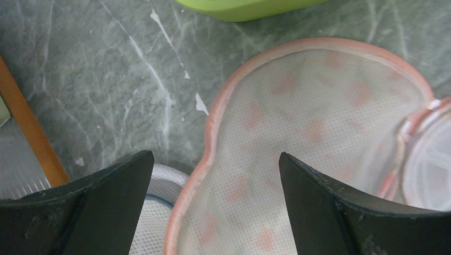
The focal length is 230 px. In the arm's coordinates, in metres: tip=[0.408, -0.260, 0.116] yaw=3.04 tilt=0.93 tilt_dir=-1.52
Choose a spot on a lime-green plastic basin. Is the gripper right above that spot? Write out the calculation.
Lime-green plastic basin: at (227, 10)
Where the gripper would land: (235, 148)
Error right in the picture ≈ 0.002 m
Error up in the picture ≈ 0.112 m
Picture right, in the arm's axes = (cos(yaw), sin(yaw)) = (cos(3.04), sin(3.04)) = (-0.995, 0.101)
Picture up, in the arm's axes = (-sin(yaw), cos(yaw)) = (-0.101, -0.995)
Move = error right × picture right + error up × picture up = 0.002 × (-0.995, 0.101) + 0.112 × (-0.101, -0.995) = (-0.013, -0.111) m
New position = tip + move = (0.408, -0.260) + (-0.013, -0.111) = (0.395, -0.371) m
Distance to move = √((-0.013)² + (-0.111)²) = 0.112 m
Lined up (within 0.02 m)? 0.112 ≥ 0.02, so no
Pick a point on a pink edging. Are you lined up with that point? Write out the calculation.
Pink edging: at (345, 45)
Where the gripper would land: (235, 148)
Error right in the picture ≈ 0.106 m
Error up in the picture ≈ 0.102 m
Picture right, in the arm's axes = (cos(yaw), sin(yaw)) = (cos(3.04), sin(3.04)) = (-0.995, 0.101)
Picture up, in the arm's axes = (-sin(yaw), cos(yaw)) = (-0.101, -0.995)
Move = error right × picture right + error up × picture up = 0.106 × (-0.995, 0.101) + 0.102 × (-0.101, -0.995) = (-0.116, -0.091) m
New position = tip + move = (0.408, -0.260) + (-0.116, -0.091) = (0.292, -0.351) m
Distance to move = √((-0.116)² + (-0.091)²) = 0.147 m
Lined up (within 0.02 m)? 0.147 ≥ 0.02, so no
